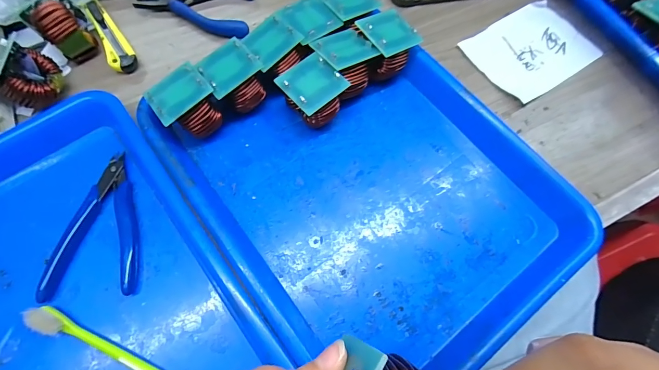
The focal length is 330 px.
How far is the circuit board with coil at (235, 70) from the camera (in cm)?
29.9
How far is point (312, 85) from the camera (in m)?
0.274
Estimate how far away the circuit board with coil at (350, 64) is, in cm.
30.8
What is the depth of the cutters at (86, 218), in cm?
27.3
